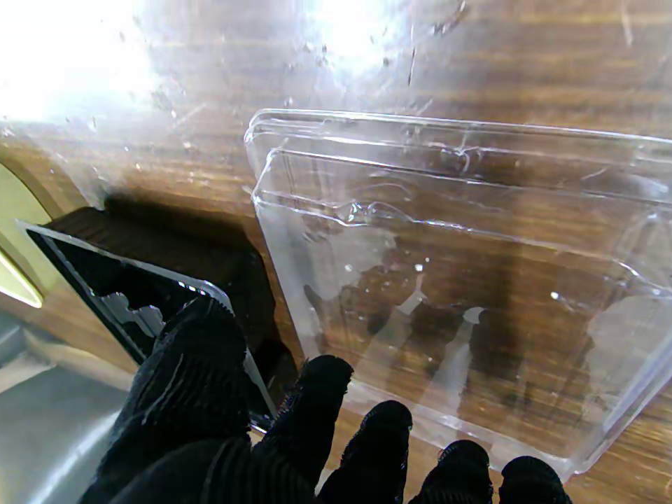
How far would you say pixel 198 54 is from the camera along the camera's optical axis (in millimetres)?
125

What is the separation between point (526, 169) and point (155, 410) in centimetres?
8.9

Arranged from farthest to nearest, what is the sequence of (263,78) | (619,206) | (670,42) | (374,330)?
1. (374,330)
2. (263,78)
3. (619,206)
4. (670,42)

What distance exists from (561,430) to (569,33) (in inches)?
4.92

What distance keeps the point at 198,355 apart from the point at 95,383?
1.861 feet

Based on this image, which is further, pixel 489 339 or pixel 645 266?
pixel 489 339

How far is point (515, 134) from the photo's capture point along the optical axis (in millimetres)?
93

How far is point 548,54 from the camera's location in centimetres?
8.0

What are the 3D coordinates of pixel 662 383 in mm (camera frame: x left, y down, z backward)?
(-105, 42, -117)

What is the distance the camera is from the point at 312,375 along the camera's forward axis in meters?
0.107

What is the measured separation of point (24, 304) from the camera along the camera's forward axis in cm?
59.4

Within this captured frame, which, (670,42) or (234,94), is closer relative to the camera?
(670,42)

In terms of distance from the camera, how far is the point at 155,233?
0.651 ft

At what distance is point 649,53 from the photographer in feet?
0.237

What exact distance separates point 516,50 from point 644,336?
3.46 inches

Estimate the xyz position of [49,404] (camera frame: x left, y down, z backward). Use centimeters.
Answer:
(38.6, 20.5, -51.3)

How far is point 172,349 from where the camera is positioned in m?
0.076

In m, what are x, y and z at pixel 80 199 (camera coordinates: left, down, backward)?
(0.157, -0.032, -0.239)

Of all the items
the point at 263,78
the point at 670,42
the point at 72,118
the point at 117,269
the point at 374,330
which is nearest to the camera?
the point at 670,42

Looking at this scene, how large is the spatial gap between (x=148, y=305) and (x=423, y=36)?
20.8cm

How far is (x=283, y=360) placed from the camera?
8.62 inches

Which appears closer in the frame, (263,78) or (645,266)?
(645,266)

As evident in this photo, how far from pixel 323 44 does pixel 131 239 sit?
0.138 meters
